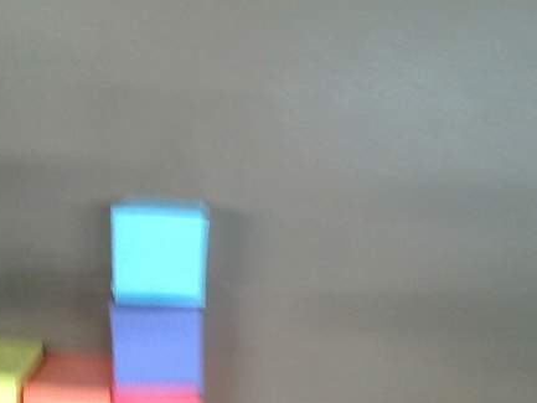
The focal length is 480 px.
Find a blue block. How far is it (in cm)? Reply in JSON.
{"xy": [160, 236], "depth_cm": 30.6}
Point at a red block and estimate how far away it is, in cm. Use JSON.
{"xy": [68, 391], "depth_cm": 34.0}
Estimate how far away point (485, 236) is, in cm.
38.1
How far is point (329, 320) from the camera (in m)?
0.396
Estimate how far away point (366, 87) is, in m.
0.350
